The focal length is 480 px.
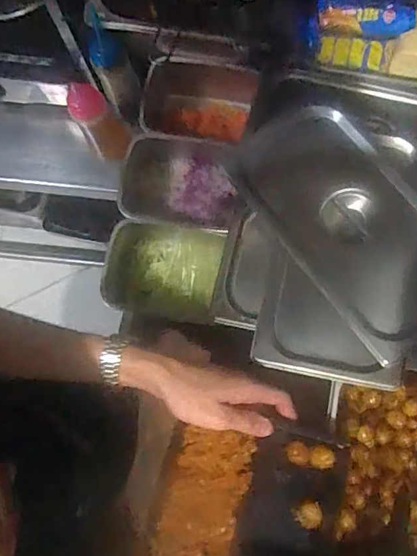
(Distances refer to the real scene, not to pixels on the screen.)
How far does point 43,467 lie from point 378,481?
14.98 inches

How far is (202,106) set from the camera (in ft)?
2.593

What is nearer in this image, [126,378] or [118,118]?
[126,378]

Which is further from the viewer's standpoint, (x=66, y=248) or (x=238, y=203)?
(x=66, y=248)

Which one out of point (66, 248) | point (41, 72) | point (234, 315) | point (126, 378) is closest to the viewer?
point (126, 378)

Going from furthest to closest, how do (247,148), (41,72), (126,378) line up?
(41,72) > (247,148) > (126,378)

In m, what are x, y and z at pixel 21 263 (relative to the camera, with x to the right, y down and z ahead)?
(-0.571, -0.043, 1.581)

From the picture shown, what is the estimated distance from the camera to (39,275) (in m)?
1.593

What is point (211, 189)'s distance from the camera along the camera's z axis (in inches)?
28.88

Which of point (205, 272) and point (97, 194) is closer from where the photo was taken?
point (205, 272)

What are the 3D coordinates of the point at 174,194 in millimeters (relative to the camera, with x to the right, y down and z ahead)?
(-48, -128, 752)

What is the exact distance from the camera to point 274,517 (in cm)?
54.1

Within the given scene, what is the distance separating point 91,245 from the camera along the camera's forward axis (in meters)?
1.692

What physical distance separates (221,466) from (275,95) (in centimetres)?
47.0

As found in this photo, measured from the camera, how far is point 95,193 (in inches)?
31.68

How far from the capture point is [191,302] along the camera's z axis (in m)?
0.669

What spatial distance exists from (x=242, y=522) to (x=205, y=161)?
50.4cm

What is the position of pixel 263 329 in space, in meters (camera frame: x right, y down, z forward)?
(0.066, 0.059, 0.540)

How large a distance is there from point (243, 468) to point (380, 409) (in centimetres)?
21.5

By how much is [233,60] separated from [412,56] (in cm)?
26.8

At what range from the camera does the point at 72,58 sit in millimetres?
740

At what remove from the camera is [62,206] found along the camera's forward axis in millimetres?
1267

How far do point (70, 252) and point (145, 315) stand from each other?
1116 millimetres
